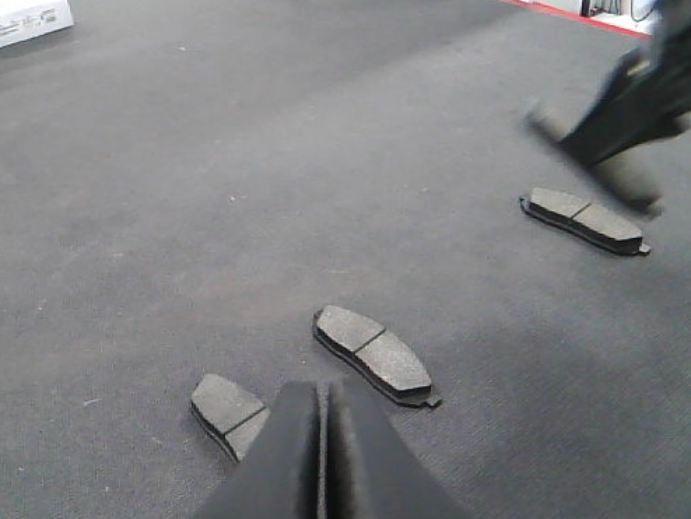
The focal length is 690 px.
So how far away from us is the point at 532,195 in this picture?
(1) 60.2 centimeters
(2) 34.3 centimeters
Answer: 1
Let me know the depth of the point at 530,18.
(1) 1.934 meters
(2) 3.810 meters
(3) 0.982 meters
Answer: 3
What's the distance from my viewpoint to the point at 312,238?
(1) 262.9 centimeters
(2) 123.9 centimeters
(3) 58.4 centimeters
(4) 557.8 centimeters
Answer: 3
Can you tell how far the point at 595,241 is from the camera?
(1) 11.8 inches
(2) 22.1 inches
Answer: 2
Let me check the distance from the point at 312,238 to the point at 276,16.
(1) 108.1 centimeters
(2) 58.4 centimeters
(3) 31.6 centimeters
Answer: 2
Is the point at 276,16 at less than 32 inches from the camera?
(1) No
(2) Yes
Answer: 1
